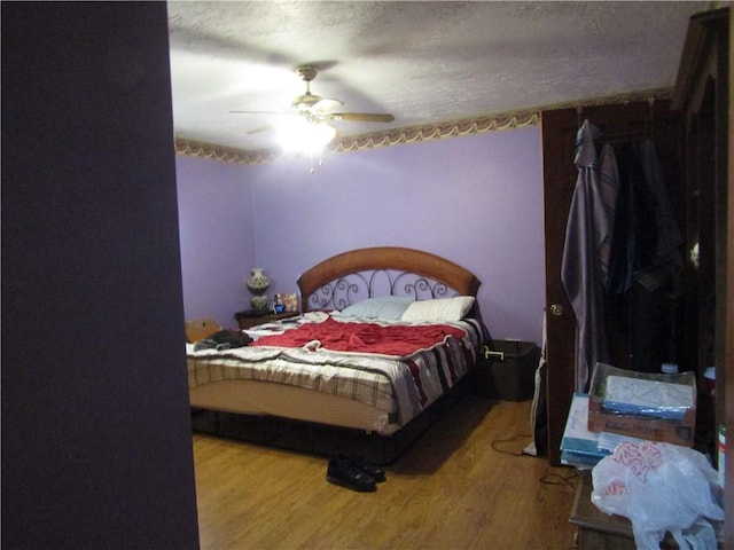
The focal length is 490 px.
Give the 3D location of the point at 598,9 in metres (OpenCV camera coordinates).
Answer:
(1.11, -1.27, 2.33)

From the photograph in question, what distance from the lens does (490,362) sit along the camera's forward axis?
4.11 metres

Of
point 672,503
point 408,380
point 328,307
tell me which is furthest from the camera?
point 328,307

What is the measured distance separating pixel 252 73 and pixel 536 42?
1.70m

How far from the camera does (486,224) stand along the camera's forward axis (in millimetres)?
4410

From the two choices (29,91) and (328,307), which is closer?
(29,91)

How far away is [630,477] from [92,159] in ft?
4.49

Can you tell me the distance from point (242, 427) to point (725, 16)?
11.4 ft

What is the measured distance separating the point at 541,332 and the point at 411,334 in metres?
1.30

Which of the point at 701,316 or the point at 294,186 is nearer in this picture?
the point at 701,316

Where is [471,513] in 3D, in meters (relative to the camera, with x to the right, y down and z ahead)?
(0.52, 1.18, 2.40)

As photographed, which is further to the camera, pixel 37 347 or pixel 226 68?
pixel 226 68

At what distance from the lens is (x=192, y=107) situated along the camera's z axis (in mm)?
3746

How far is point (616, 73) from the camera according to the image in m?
3.34

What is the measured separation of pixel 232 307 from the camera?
5.38m

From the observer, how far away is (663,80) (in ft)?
11.5

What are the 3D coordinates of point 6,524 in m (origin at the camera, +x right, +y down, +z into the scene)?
(-0.44, 0.31, 0.60)

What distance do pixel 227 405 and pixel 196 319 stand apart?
1.89m

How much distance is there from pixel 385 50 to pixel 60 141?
2382mm

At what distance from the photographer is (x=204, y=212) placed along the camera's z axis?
199 inches

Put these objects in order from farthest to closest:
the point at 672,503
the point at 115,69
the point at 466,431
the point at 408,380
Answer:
the point at 466,431 > the point at 408,380 > the point at 672,503 > the point at 115,69

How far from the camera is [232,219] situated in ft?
17.8

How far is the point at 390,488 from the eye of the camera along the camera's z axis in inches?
105
